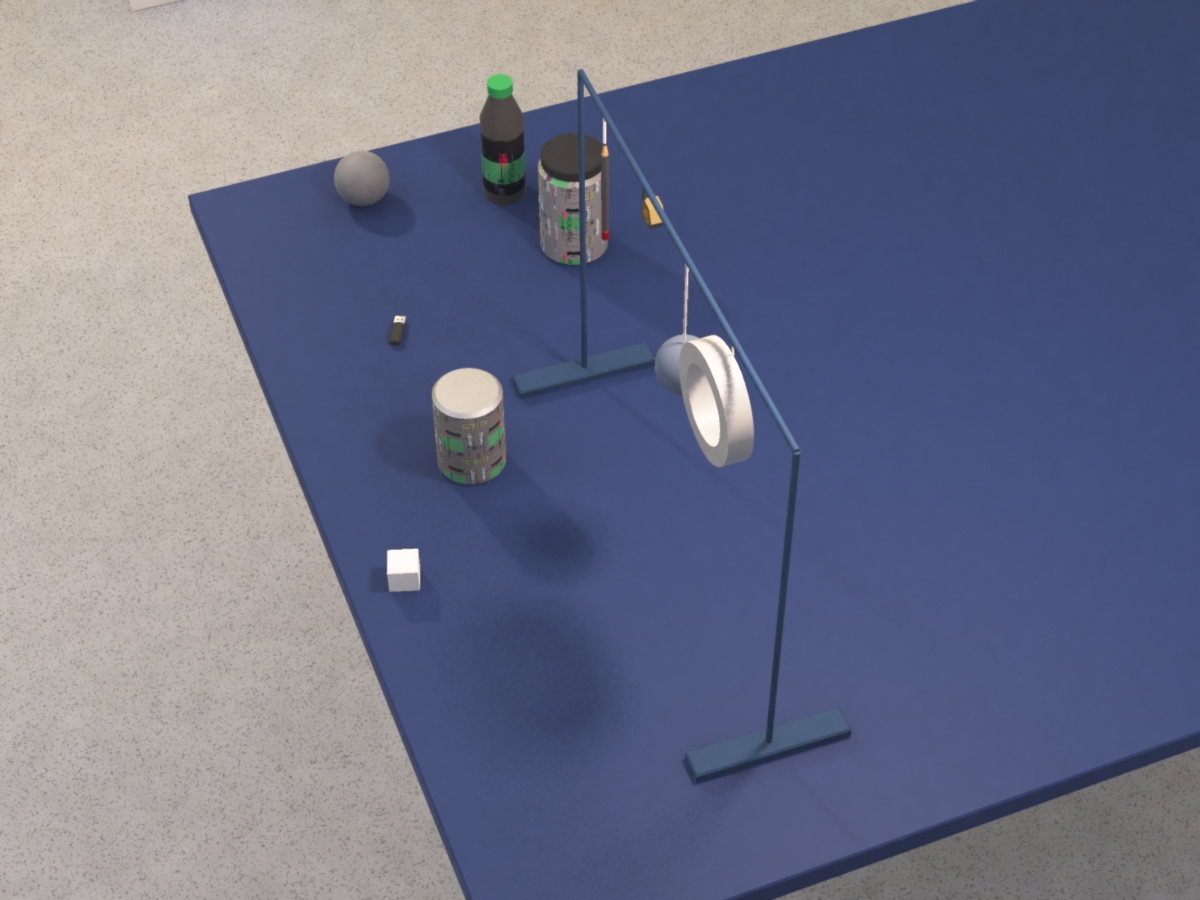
### how wide is the ball at pixel (361, 178), more than 0.031m?
Yes.

### Which of the bottle at pixel (502, 143) and the cube at pixel (403, 570) is at the front, depth-wise?
The cube.

### What distance is the USB stick at pixel (397, 331) from the camera at?
2.38m.

